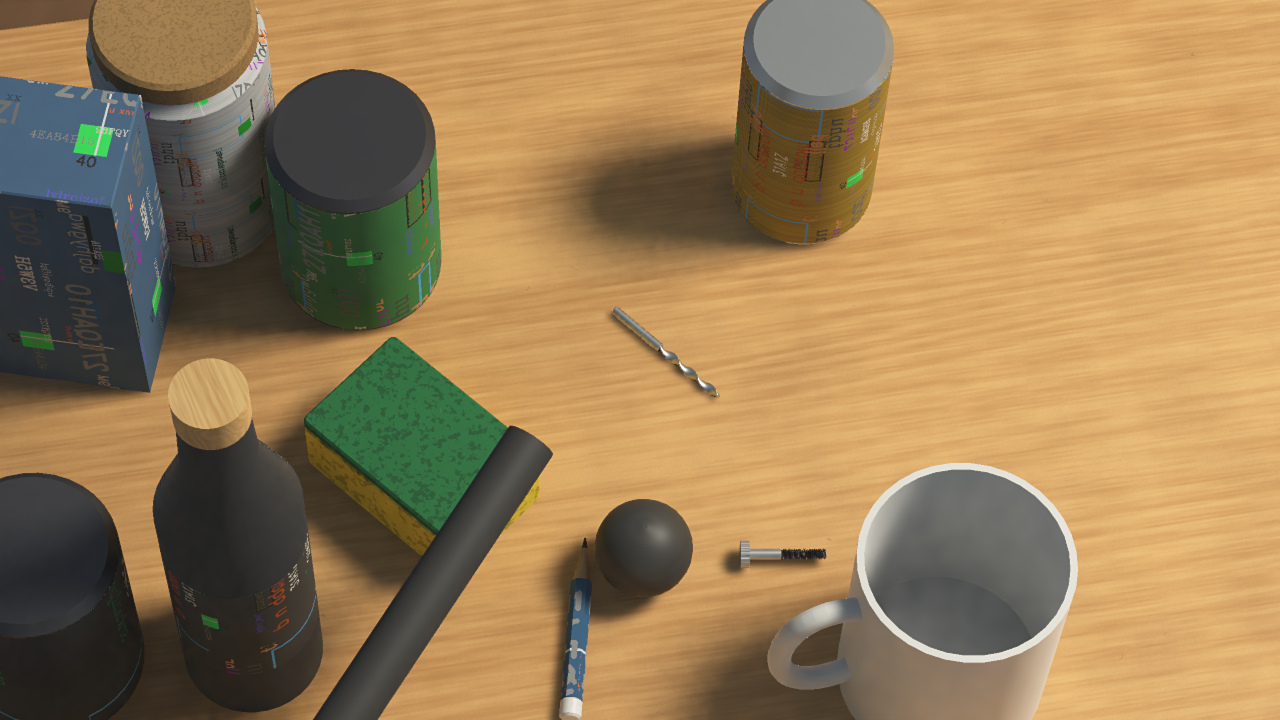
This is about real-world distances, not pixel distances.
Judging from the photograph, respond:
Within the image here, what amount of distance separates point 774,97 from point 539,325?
0.16 metres

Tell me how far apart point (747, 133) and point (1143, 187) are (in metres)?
0.20

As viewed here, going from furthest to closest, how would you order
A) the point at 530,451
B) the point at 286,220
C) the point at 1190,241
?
1. the point at 1190,241
2. the point at 286,220
3. the point at 530,451

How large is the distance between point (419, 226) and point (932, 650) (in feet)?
1.01

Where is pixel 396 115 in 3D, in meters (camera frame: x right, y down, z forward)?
(-0.106, -0.106, 1.482)

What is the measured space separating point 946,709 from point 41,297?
1.397 ft

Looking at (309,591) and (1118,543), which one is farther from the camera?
(1118,543)

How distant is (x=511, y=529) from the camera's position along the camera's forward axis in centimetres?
150.9

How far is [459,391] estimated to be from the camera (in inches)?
58.87

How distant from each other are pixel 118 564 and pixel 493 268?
0.27 metres

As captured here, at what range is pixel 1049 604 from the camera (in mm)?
1442

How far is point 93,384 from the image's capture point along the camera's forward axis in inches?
60.53

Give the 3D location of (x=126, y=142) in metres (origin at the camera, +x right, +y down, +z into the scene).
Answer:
(-0.213, -0.090, 1.414)

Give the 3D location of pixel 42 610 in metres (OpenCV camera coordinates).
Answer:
(-0.239, 0.100, 1.364)

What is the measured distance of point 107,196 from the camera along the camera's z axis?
1401 millimetres

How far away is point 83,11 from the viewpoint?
2638mm

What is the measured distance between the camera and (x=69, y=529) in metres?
1.38

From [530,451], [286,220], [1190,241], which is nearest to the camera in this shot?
[530,451]

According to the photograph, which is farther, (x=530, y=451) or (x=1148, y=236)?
(x=1148, y=236)

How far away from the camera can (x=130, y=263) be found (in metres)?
1.45

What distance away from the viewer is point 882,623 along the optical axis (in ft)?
4.51

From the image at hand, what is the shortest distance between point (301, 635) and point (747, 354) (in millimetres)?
259
